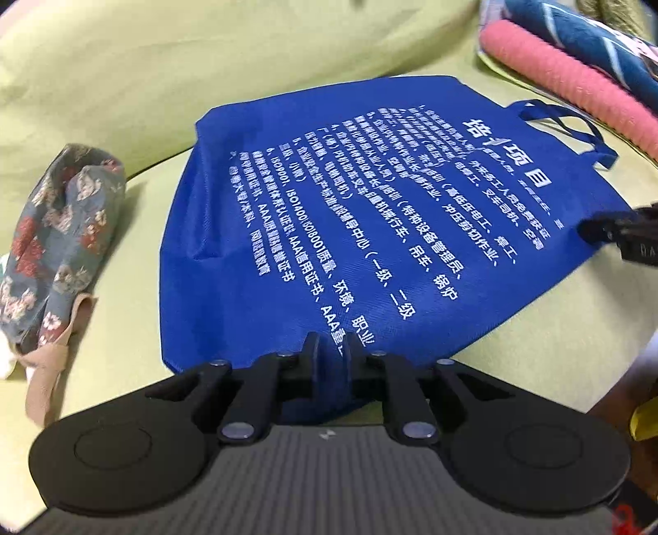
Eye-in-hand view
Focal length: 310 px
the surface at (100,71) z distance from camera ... 0.290 m
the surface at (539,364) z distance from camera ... 0.164 m
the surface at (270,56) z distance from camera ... 0.387 m
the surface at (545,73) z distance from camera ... 0.354 m
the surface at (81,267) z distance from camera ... 0.260 m
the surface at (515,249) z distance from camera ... 0.179 m
